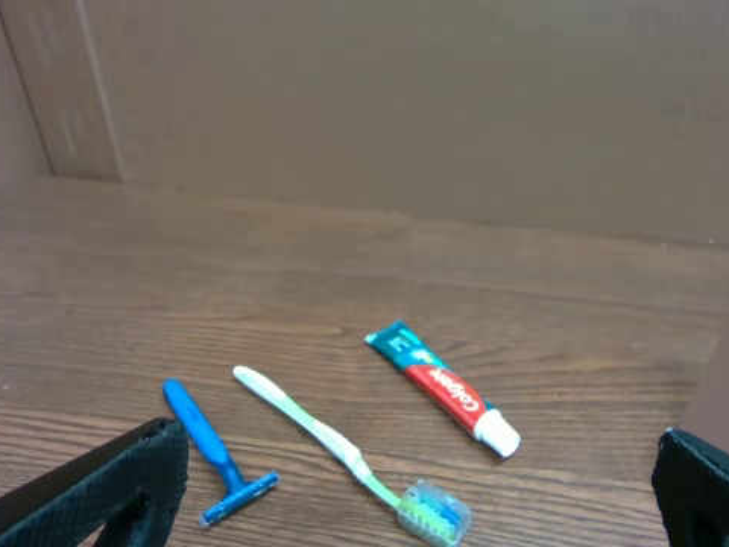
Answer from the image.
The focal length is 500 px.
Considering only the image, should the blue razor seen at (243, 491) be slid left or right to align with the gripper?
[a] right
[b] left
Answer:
a
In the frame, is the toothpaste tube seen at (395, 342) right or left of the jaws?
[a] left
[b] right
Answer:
a
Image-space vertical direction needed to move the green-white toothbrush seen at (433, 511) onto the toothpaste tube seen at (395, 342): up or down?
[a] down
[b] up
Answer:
b
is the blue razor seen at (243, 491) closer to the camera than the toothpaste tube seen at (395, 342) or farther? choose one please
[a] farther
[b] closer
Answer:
b
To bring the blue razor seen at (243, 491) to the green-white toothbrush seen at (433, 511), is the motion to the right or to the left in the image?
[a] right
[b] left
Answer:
a
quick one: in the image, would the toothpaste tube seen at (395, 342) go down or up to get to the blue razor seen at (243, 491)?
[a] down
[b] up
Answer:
a
